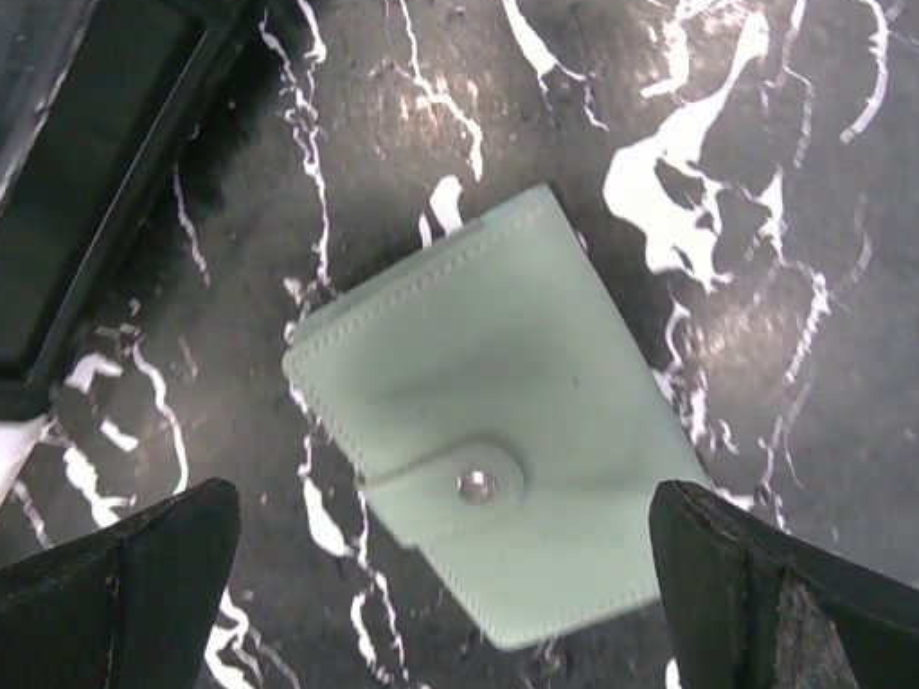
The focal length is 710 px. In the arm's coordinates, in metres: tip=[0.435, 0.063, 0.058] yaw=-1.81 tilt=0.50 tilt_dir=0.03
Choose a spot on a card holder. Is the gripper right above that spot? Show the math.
Card holder: pixel (477, 378)
Where the gripper would land: (459, 440)
Error right in the picture ≈ 0.004 m
Error up in the picture ≈ 0.016 m
Picture right, in the arm's axes = (cos(yaw), sin(yaw)) = (cos(-1.81), sin(-1.81)) = (-0.237, -0.972)
Picture up, in the arm's axes = (-sin(yaw), cos(yaw)) = (0.972, -0.237)
Move = error right × picture right + error up × picture up = 0.004 × (-0.237, -0.972) + 0.016 × (0.972, -0.237) = (0.015, -0.008) m
Goal = tip + move = (0.435, 0.063) + (0.015, -0.008) = (0.450, 0.055) m
Distance to move = √(0.015² + (-0.008)²) = 0.017 m
Lined up (within 0.02 m)? 0.017 < 0.02, so yes
